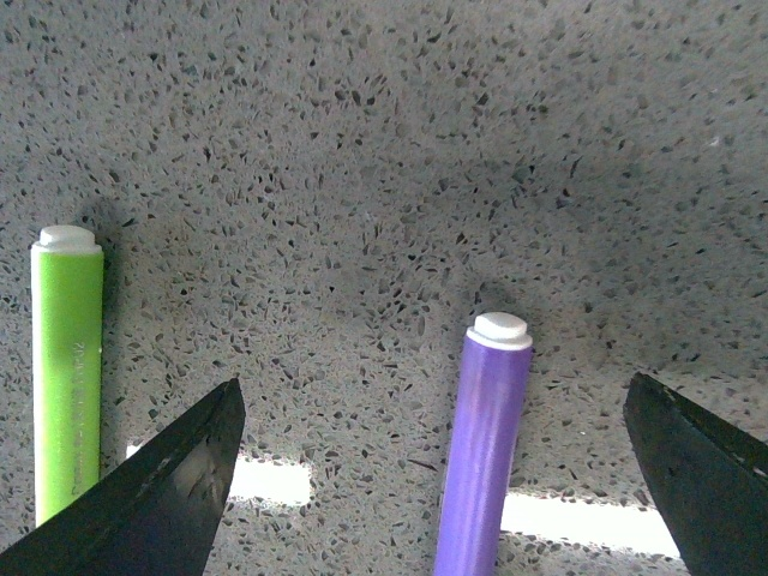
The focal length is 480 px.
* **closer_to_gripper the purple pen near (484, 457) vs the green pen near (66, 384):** the purple pen
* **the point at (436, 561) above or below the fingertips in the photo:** below
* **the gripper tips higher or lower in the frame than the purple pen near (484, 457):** higher
